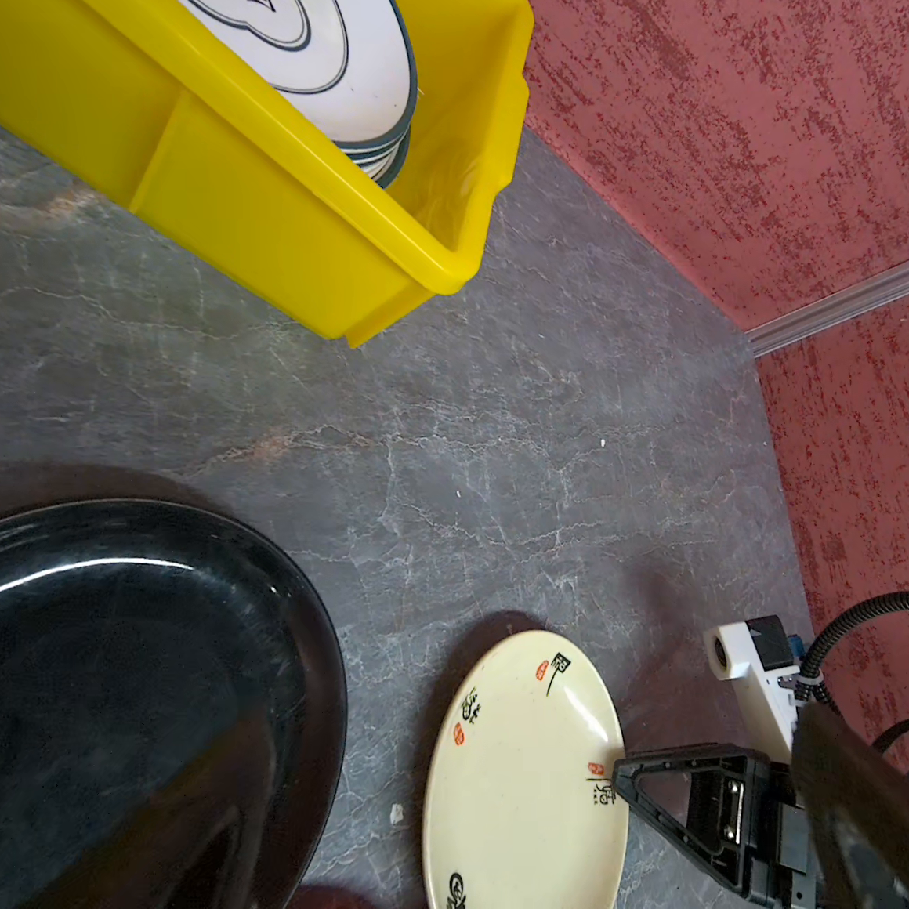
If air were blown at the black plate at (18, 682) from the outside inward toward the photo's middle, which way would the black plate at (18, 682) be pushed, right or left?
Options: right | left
right
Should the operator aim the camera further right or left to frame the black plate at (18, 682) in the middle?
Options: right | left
left
